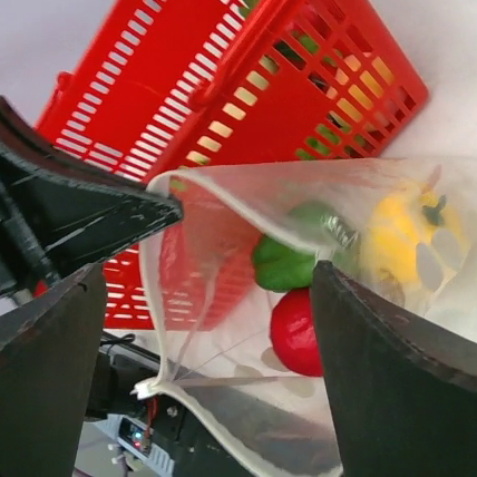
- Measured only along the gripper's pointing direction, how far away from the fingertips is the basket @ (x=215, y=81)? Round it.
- roughly 21 cm
